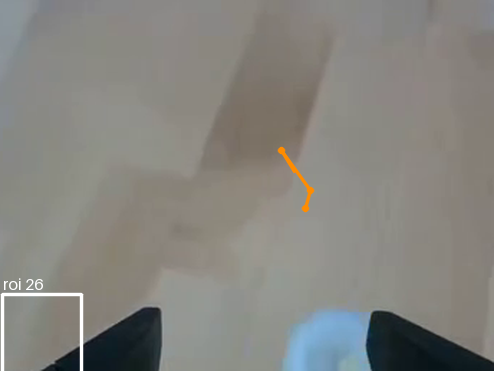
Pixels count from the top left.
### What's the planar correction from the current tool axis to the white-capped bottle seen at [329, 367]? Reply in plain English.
3.2 centimetres to the right and 5.2 centimetres down should do it.

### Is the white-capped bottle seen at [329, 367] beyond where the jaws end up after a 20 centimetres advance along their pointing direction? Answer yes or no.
no

